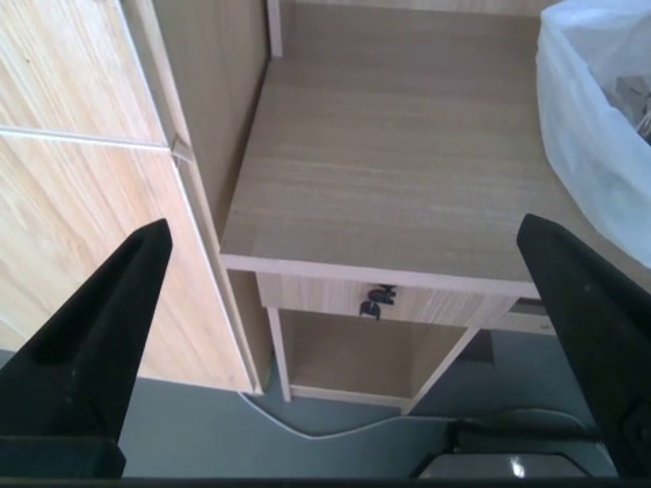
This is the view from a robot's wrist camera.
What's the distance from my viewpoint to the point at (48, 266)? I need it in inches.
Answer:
22.5 in
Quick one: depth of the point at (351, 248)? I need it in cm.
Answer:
44.9 cm
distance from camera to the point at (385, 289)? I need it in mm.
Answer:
482 mm
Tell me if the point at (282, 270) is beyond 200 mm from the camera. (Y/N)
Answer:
Y
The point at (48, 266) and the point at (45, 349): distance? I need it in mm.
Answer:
581 mm
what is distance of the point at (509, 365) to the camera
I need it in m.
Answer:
1.141 m
